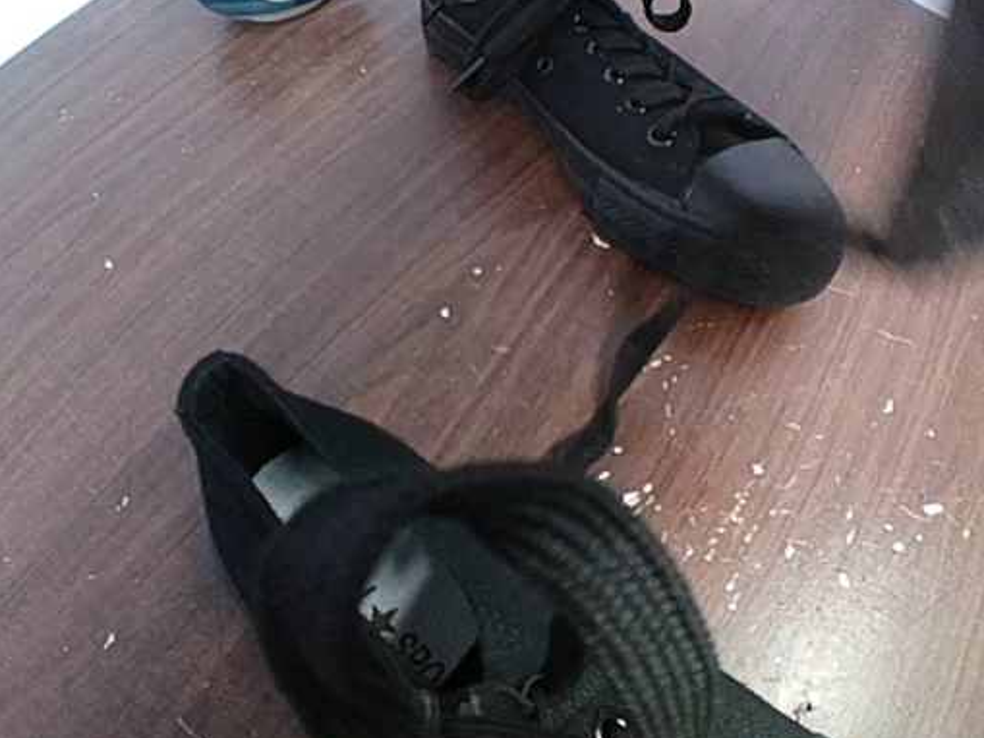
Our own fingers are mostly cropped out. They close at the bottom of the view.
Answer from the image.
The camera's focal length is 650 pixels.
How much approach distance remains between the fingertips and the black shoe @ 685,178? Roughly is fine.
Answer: Approximately 15 cm.
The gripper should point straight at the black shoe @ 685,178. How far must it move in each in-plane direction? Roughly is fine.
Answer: 8 cm to the right and 7 cm up in the gripper's frame.
